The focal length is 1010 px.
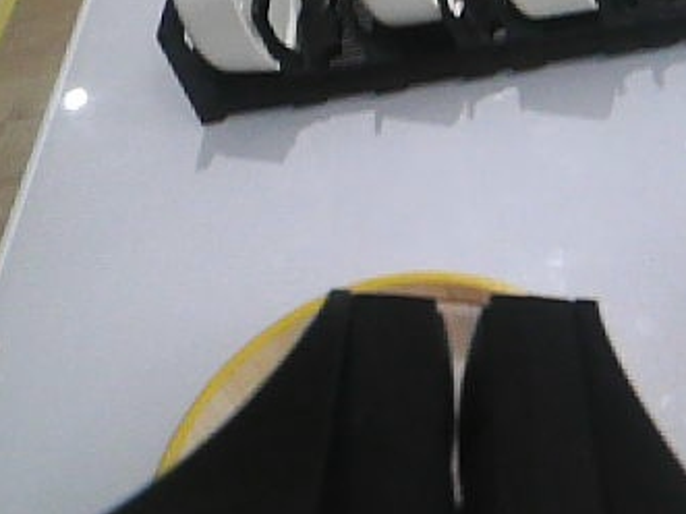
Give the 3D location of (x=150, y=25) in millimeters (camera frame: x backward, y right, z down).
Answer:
(-798, -149, -180)

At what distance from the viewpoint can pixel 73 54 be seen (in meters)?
0.804

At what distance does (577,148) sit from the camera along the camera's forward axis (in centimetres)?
60.5

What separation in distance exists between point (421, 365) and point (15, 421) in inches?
21.29

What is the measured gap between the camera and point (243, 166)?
2.222 ft

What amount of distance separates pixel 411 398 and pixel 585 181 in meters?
0.514

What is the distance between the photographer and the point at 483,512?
8.2cm

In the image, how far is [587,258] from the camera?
1.826 feet

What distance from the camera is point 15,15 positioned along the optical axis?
92.56 inches

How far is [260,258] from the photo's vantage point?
0.626m

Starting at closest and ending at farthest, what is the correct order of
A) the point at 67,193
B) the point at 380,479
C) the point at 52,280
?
the point at 380,479, the point at 52,280, the point at 67,193

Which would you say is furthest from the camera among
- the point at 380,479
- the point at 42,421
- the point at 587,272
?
the point at 42,421

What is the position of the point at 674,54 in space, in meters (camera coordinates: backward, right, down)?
(-0.628, 0.213, -0.129)

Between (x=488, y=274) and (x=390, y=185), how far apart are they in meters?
0.097

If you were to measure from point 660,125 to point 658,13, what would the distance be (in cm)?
7.9

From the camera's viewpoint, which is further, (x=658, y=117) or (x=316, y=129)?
(x=316, y=129)

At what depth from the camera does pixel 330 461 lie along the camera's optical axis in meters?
0.086

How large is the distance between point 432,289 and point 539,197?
12.6 cm

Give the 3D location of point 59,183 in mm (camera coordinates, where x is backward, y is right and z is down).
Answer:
(-715, -190, -51)

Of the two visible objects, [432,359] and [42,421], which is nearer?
[432,359]

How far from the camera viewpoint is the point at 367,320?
111 mm

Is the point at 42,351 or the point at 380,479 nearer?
the point at 380,479

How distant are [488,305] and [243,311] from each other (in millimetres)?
497
